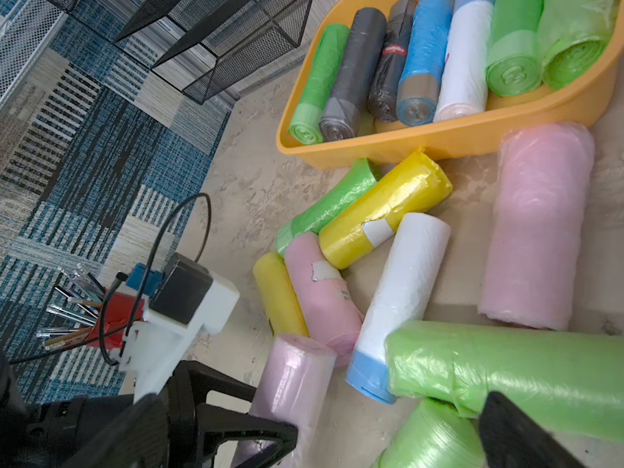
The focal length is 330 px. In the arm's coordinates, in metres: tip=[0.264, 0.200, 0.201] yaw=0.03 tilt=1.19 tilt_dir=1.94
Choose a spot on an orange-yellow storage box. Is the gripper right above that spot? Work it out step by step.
Orange-yellow storage box: at (464, 139)
Spot straight below the gripper: (507, 449)
Offset right in the image ≈ 0.042 m, ignoring height (the point only appears left of the landing spot because of the viewpoint)
Offset up in the image ≈ 0.202 m
Image right, in the arm's axes = (cos(yaw), sin(yaw)) = (cos(0.03), sin(0.03)) = (1.000, 0.030)
Image up, in the arm's axes = (-sin(yaw), cos(yaw)) = (-0.030, 1.000)
Move = offset right * image right + offset up * image up = 0.042 * (1.000, 0.030) + 0.202 * (-0.030, 1.000) = (0.036, 0.203) m
New position = tip + move = (0.264, 0.200) + (0.036, 0.203) = (0.300, 0.403) m
Length of the move = sqrt(0.036^2 + 0.203^2) = 0.206 m
Lined up (within 0.02 m)? 0.206 >= 0.02, so no
